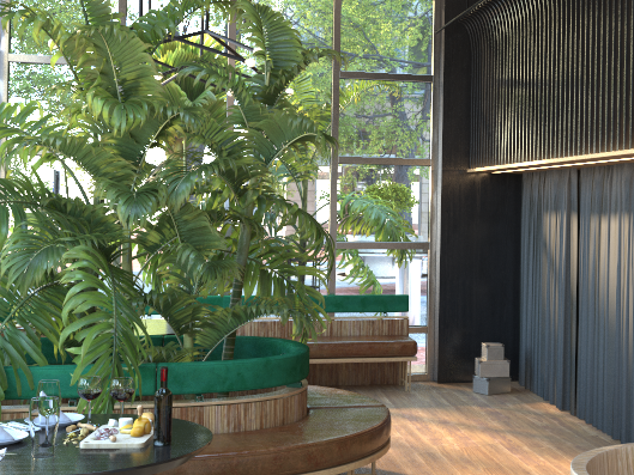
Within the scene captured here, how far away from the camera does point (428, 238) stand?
33.9ft

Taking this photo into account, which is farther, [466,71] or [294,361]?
[466,71]

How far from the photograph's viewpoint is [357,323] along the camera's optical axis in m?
10.1

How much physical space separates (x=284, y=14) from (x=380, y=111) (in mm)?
1279

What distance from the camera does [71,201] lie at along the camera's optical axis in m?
6.34

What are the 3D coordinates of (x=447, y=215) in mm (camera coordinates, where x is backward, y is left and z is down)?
(-10133, -1241, -204)

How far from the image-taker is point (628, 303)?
737 cm

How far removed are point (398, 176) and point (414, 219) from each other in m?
0.45

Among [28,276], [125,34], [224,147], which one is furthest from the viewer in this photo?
[224,147]

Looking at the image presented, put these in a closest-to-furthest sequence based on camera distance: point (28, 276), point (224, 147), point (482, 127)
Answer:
point (28, 276)
point (224, 147)
point (482, 127)

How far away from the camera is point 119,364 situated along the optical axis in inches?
218

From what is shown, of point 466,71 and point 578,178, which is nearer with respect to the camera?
point 578,178

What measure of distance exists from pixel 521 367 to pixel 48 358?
15.4 feet

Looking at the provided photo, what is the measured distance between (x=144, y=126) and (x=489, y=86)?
13.8 ft

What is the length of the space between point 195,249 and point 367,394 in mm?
3715

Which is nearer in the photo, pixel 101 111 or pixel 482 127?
pixel 101 111

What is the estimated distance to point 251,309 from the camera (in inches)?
248

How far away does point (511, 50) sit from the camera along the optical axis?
346 inches

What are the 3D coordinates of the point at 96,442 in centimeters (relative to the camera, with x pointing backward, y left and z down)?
(-427, 82, 77)

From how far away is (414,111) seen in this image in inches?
405

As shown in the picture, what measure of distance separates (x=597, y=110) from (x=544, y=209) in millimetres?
2549

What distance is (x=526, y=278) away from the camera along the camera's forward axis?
983 cm

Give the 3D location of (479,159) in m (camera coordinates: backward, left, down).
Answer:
(-9.82, -1.51, -0.72)
